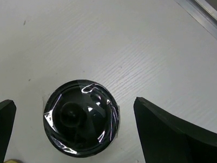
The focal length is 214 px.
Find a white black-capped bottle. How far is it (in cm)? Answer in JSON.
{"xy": [81, 118], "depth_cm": 16.4}
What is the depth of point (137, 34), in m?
0.295
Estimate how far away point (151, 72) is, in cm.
28.0
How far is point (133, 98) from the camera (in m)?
0.275
